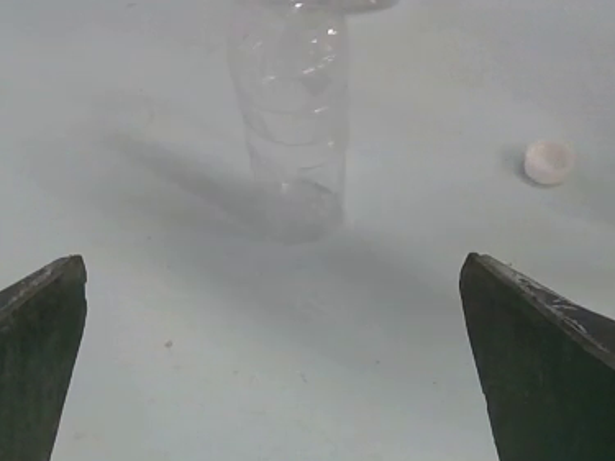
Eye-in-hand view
Q: If you put the bottle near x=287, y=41 next to the white cap near x=546, y=159 on a table, which would be longer?
A: bottle
Q: State which way the white cap near x=546, y=159 must move sideways for it to be horizontally centred in the photo.
A: left
Q: quick one: does the white cap near x=546, y=159 move right or left to get to the bottle?
A: left
Q: If the robot picked up the bottle and carried it over to the white cap near x=546, y=159, would it move up or down in the image?
A: down
